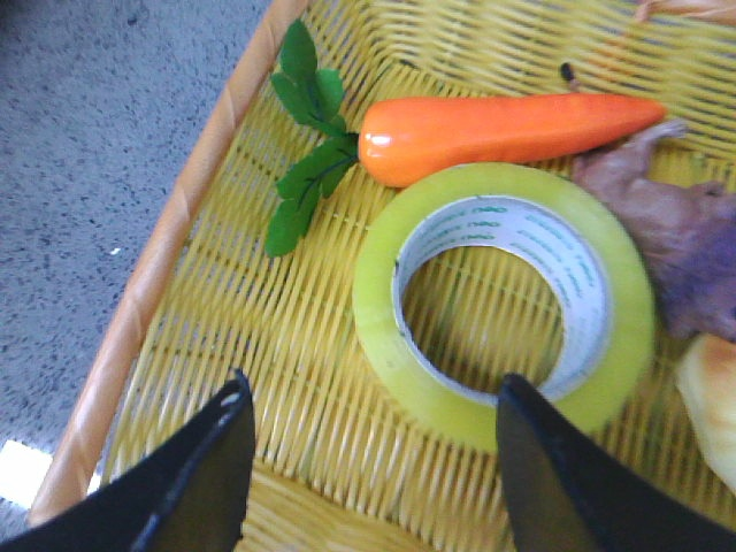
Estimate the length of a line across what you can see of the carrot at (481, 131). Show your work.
Physical span ≈ 14.0 cm
Edge pixels: (359, 148), (663, 108)
Apparent span = √((663 − 359)² + (148 − 108)²) = 307 px
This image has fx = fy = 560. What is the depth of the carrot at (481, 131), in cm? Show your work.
Depth = focal length × physical span ÷ apparent span = 560 × 14.0 ÷ 307 = 25.5 cm
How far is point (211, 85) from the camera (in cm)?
31.5
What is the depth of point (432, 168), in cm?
25.8
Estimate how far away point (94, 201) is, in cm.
29.2
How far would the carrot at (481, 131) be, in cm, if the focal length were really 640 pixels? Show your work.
Depth = focal length × physical span ÷ apparent span = 640 × 14.0 ÷ 307 = 29.2 cm
